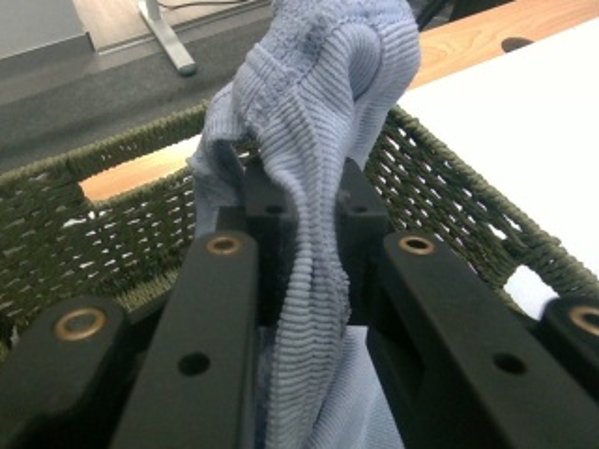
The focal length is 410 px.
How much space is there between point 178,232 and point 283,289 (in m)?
0.21

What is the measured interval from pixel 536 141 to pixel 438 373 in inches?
15.75

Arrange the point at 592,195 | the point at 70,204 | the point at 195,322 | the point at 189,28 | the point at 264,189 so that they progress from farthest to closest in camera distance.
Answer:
1. the point at 189,28
2. the point at 592,195
3. the point at 70,204
4. the point at 264,189
5. the point at 195,322

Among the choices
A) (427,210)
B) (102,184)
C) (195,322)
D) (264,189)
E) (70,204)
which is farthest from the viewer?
(102,184)

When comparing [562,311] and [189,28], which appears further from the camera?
[189,28]

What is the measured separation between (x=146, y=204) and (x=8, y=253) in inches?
3.15

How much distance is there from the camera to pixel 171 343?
0.06 metres

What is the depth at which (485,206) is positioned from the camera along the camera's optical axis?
200mm

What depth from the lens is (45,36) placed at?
1332mm

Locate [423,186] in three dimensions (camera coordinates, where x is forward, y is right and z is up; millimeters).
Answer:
(232, 69, 21)

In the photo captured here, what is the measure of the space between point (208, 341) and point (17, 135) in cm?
147.7

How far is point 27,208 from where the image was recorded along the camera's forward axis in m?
0.20

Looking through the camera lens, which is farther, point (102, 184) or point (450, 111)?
point (450, 111)

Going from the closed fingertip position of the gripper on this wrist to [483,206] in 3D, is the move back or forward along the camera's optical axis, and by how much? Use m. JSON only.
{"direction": "forward", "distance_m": 0.093}

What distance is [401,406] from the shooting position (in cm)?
7.7

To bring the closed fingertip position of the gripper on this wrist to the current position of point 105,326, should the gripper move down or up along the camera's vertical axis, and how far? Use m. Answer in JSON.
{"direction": "down", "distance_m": 0.021}

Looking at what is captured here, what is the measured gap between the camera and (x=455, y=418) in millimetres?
58

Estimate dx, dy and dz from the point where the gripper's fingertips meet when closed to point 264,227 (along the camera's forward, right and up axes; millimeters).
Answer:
(-21, -4, -5)

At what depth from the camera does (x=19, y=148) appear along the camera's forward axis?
1.18 meters

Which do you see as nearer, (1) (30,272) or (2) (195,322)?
(2) (195,322)

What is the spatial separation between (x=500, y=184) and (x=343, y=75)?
0.31m

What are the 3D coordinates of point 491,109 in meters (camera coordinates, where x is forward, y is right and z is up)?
(0.416, 0.189, 0.114)

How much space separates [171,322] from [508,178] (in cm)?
36.9

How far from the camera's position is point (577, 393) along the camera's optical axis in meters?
0.05

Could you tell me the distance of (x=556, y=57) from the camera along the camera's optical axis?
1.557 feet

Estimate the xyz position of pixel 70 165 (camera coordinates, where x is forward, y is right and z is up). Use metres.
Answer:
(0.193, -0.114, 0.029)

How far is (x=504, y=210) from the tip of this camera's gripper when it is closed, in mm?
128
